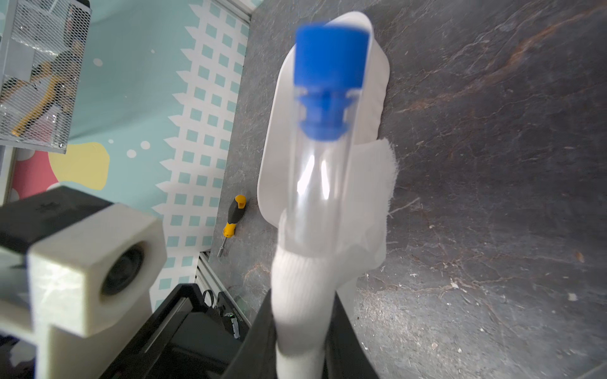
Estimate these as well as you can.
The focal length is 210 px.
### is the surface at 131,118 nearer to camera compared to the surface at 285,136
no

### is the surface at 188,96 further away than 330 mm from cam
yes

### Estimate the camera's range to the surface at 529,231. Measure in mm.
Its depth is about 158 mm.

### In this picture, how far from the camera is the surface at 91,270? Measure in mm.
64 mm from the camera.

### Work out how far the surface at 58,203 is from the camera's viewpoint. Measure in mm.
80 mm from the camera.

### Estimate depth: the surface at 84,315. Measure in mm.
Looks like 66 mm.

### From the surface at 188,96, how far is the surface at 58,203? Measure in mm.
It's about 637 mm.

